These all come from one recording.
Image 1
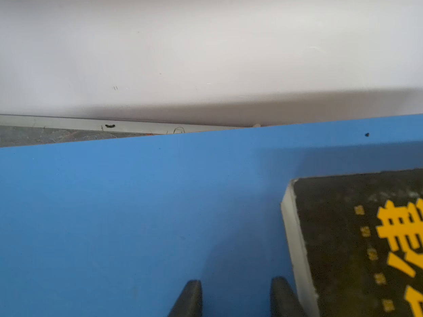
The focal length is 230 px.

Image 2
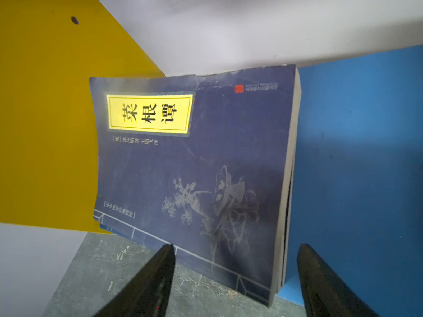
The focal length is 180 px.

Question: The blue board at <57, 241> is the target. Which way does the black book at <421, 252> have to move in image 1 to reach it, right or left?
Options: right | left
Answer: left

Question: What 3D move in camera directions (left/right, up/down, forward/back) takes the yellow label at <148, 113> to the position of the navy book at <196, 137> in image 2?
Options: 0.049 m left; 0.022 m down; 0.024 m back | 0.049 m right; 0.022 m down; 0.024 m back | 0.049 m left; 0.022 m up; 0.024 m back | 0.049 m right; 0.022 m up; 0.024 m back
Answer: 0.049 m right; 0.022 m down; 0.024 m back

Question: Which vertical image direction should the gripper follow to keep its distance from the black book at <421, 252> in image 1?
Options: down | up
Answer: down

